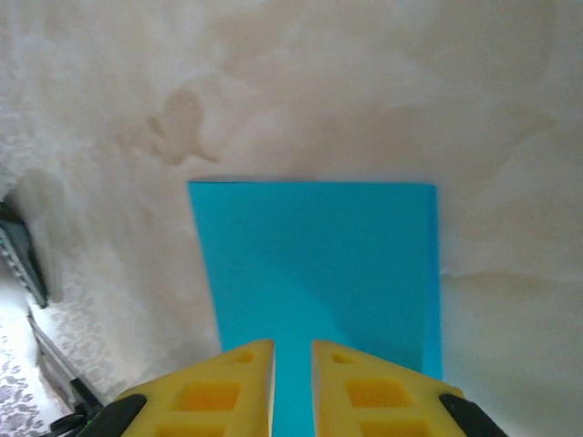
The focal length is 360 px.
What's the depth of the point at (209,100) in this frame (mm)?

117 mm

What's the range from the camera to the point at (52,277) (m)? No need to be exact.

0.37 m

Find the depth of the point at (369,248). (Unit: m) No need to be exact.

0.09 m

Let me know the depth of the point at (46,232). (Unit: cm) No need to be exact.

33 cm

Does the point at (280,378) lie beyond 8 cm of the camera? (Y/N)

Y

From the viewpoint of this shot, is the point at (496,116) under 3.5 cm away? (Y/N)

N

